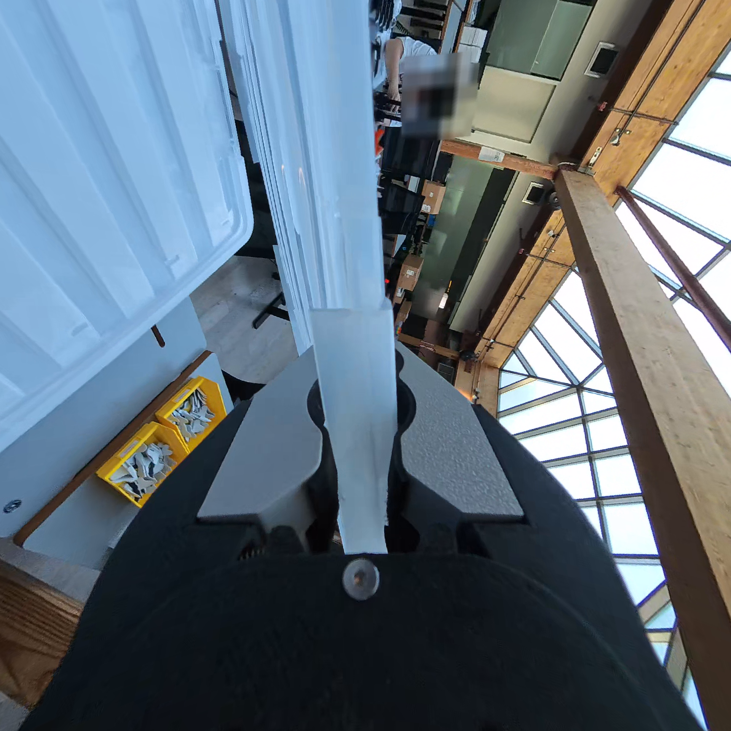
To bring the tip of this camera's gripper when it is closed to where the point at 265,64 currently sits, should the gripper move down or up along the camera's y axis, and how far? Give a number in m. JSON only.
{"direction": "up", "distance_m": 0.083}

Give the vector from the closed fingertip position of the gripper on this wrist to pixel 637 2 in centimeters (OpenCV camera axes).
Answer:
(424.9, -564.9, 463.6)

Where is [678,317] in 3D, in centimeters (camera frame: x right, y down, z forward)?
(250.3, -38.2, 245.4)

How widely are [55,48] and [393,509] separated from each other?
431mm

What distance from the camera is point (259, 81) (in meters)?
0.109

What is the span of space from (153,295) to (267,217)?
2.892 feet

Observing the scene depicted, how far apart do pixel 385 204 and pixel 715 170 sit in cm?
479.1

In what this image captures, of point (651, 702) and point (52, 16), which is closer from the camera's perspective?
point (651, 702)

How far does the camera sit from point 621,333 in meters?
2.222

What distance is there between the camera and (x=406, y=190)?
3.724 m

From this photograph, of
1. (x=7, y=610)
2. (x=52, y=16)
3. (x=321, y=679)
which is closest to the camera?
(x=321, y=679)

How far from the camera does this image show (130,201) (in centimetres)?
35.0

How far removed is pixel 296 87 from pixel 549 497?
4.61 inches

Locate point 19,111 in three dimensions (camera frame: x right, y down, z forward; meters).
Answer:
(-0.277, -0.203, 0.245)

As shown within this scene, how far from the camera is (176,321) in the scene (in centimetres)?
104.4

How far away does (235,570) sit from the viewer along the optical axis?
5.1 centimetres

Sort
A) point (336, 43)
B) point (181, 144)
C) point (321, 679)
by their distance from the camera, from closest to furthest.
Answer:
point (321, 679)
point (336, 43)
point (181, 144)

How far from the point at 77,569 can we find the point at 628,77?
839.0 centimetres

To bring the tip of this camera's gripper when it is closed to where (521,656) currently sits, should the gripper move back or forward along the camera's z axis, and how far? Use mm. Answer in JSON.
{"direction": "back", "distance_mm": 111}

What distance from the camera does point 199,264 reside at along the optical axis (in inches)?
19.06

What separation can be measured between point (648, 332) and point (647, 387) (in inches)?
26.56

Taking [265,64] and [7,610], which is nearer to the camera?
[265,64]

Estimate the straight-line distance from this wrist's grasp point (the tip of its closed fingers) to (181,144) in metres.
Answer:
0.415

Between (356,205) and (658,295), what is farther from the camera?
(658,295)

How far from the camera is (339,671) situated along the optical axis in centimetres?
4.1

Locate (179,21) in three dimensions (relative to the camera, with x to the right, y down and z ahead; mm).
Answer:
(-199, -369, 329)

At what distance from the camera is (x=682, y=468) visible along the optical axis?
149.1 centimetres
